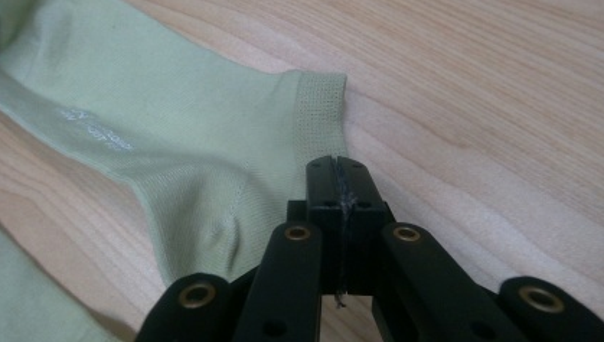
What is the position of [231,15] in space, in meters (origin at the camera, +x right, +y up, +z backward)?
(-0.033, 0.074, -0.148)

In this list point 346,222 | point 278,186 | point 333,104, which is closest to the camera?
point 346,222

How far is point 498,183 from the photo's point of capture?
0.116m

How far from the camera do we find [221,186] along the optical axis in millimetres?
99

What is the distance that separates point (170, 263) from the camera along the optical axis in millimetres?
92

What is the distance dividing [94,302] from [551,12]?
221mm

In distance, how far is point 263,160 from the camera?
0.102m

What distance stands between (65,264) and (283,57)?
11.9 cm

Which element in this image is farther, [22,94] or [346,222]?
[22,94]

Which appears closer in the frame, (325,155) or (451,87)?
(325,155)

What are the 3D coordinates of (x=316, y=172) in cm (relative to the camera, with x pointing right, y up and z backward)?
(0.4, 0.0, -8.9)

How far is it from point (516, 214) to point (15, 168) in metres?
0.198

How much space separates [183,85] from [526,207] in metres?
0.137

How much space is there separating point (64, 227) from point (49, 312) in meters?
0.030

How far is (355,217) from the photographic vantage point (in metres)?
0.074

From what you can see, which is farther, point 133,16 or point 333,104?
point 133,16

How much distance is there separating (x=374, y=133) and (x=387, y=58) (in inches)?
1.43

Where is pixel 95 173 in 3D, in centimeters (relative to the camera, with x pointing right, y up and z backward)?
(-8.3, -0.1, -12.6)

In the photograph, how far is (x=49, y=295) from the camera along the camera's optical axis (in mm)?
112

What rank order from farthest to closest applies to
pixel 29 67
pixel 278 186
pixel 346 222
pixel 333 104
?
pixel 29 67
pixel 333 104
pixel 278 186
pixel 346 222

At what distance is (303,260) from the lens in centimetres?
6.2

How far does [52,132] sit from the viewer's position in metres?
0.128

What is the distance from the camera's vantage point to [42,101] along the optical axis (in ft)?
0.452
